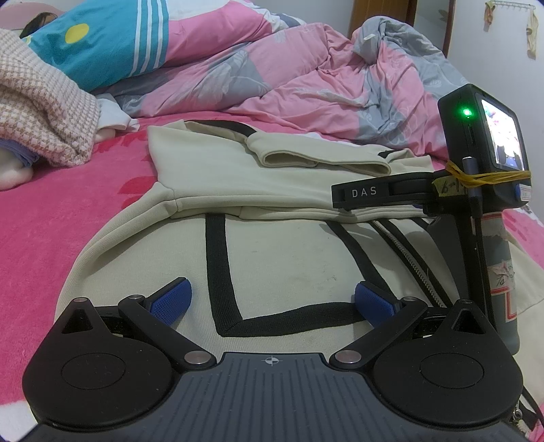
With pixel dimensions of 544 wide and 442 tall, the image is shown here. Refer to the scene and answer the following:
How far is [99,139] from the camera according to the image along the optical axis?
0.33 meters

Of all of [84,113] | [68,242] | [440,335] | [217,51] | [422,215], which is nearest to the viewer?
[440,335]

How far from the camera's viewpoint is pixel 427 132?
487mm

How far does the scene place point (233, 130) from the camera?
335mm

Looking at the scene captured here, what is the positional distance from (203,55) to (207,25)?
7.9cm

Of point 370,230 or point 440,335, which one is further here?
point 370,230

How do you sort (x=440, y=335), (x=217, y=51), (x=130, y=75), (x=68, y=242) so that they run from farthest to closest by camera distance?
(x=217, y=51)
(x=130, y=75)
(x=68, y=242)
(x=440, y=335)

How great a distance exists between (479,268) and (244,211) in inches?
7.06

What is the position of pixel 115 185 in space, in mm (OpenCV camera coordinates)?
(-163, -40, 224)

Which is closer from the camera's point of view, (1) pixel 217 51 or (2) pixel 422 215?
(2) pixel 422 215

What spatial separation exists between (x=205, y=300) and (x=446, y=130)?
0.624 feet

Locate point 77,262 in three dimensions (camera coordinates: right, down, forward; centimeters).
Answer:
(-11.4, 2.3, 11.4)

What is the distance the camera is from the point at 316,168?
1.048ft

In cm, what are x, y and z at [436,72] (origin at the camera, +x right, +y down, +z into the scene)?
(49.8, -46.0, 55.1)

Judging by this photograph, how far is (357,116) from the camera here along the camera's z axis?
1.564ft

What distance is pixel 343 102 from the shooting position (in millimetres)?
486

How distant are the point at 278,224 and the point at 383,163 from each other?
0.673 ft

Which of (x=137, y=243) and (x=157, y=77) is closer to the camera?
(x=137, y=243)

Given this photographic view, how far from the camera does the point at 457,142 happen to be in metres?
0.13

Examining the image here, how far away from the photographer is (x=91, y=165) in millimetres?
261

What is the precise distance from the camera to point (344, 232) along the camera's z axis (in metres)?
0.21

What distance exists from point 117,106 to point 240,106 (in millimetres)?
261

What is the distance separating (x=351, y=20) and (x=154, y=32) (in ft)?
7.11
